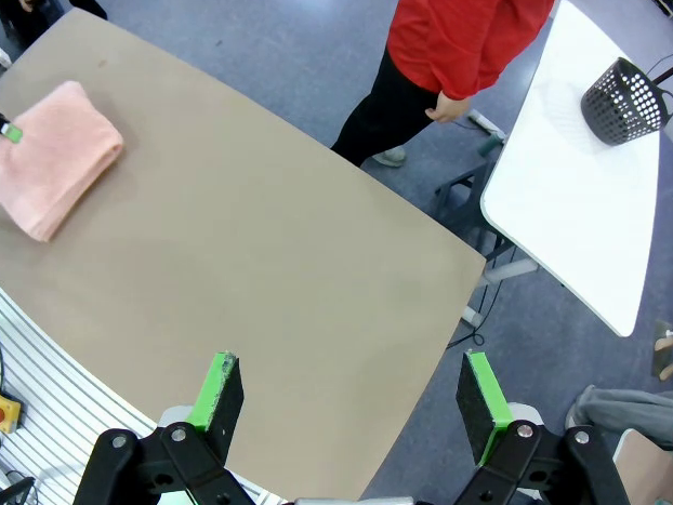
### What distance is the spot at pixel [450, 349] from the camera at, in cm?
approximately 169.2 cm

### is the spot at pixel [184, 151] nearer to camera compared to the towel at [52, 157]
nope

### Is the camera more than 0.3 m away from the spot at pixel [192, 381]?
yep

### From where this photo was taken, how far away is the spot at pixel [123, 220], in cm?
approximately 64.0 cm

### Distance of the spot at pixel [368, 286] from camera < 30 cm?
nope

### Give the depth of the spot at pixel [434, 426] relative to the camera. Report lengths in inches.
approximately 63.0 in

